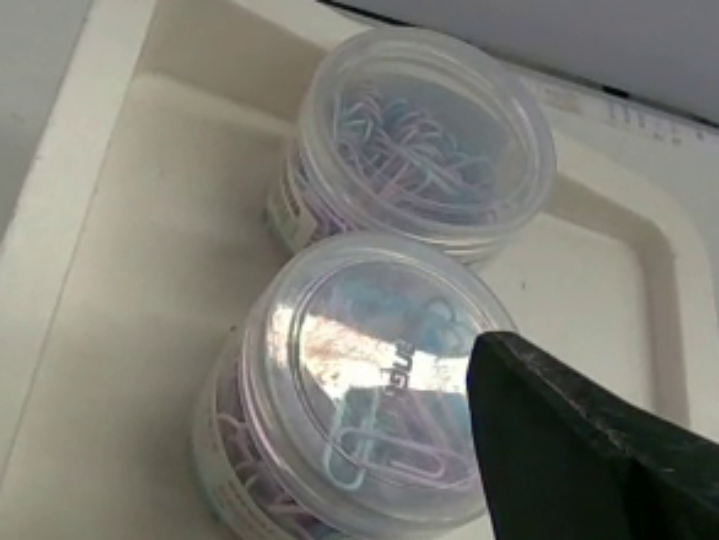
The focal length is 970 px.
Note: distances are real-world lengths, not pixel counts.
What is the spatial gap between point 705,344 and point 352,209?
0.427 ft

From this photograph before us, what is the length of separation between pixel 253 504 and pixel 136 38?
10.8 centimetres

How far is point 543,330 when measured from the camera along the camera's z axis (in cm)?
27.3

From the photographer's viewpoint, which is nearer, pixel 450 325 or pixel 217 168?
pixel 450 325

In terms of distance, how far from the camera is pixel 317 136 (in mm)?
211

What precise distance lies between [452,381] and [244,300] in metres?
0.065

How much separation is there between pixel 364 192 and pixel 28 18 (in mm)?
399

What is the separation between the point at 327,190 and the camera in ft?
0.686

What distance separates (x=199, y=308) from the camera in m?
0.227

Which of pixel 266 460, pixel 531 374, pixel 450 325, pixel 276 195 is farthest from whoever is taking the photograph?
pixel 276 195

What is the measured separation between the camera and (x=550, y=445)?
0.378 feet

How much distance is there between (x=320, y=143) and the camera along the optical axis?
210 mm

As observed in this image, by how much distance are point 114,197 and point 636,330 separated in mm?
154

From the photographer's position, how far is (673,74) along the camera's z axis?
0.722 metres

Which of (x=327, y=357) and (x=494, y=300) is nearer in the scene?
(x=327, y=357)

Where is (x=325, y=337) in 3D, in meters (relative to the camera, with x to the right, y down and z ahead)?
(-0.007, 0.012, 0.180)

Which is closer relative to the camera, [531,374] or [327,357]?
[531,374]

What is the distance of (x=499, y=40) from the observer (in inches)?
27.44

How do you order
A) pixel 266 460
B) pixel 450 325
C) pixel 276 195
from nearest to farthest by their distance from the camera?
1. pixel 266 460
2. pixel 450 325
3. pixel 276 195

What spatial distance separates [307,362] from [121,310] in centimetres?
6.1

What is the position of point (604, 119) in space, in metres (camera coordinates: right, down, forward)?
(0.174, -0.109, 0.716)

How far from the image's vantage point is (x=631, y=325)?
28.7 cm

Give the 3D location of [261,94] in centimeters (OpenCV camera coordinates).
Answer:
(-2.6, -4.7, 25.6)
